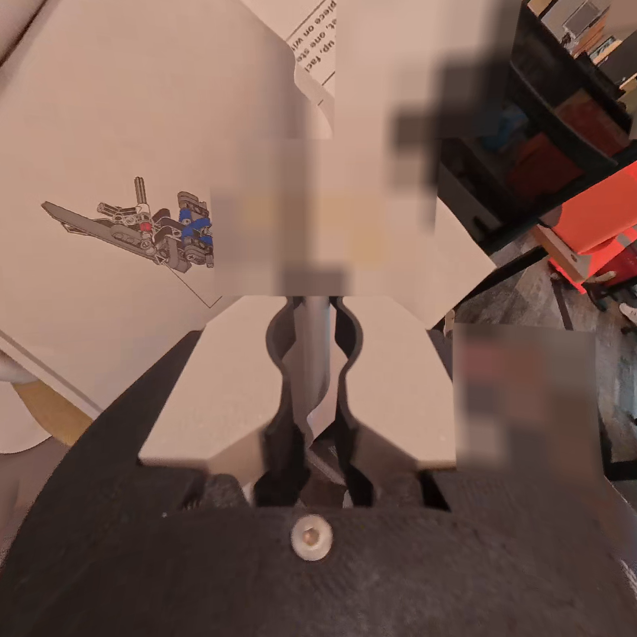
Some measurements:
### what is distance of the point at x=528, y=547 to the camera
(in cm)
5.5 cm.

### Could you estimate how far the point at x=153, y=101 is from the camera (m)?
0.154 m.

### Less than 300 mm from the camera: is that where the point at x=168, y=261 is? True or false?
True.

